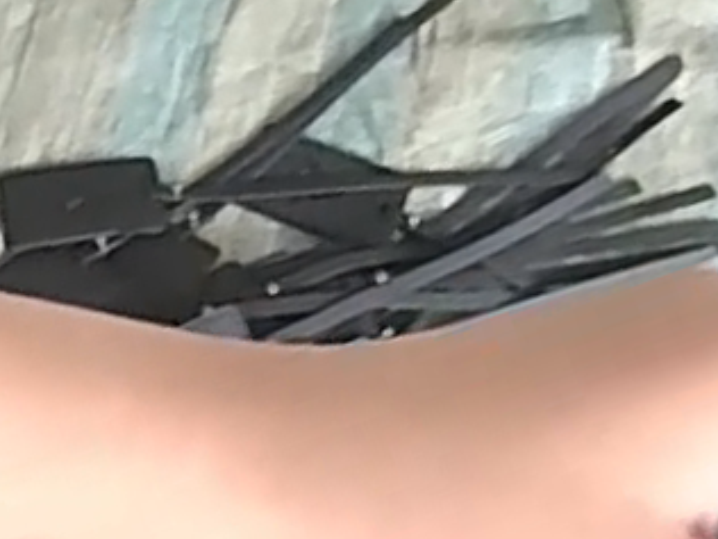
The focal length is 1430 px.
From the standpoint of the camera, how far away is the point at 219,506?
209mm

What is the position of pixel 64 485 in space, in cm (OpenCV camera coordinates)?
(-4.4, 3.3, 21.4)

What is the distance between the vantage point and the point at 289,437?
20.9 centimetres

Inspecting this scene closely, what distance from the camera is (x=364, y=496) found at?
0.671 ft

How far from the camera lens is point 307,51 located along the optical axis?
3.065 feet

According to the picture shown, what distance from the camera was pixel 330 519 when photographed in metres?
0.205

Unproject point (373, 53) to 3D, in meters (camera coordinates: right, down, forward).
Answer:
(0.008, -0.140, 0.936)

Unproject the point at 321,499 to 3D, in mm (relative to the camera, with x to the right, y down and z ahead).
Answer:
(-6, 32, 206)

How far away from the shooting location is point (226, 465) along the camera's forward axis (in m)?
0.210

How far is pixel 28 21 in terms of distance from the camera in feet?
2.958

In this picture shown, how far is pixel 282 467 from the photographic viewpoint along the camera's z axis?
208 mm

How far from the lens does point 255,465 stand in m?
0.209
